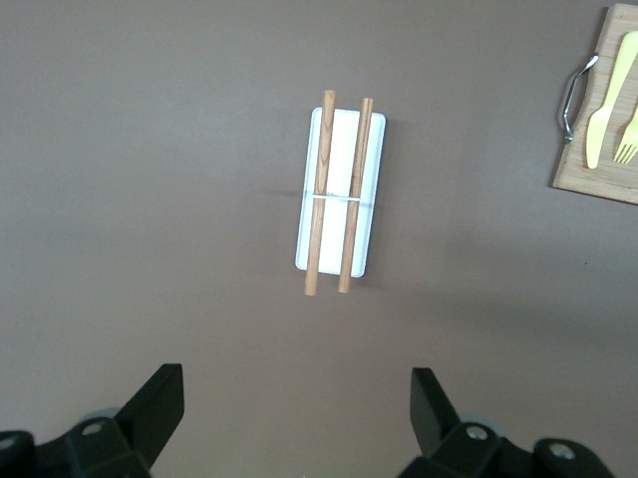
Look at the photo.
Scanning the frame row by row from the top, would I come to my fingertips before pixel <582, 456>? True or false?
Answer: True
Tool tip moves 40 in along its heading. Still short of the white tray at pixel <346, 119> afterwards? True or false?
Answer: False
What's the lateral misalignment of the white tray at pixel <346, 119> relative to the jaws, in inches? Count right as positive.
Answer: +1.7
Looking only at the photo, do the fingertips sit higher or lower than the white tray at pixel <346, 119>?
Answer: Lower
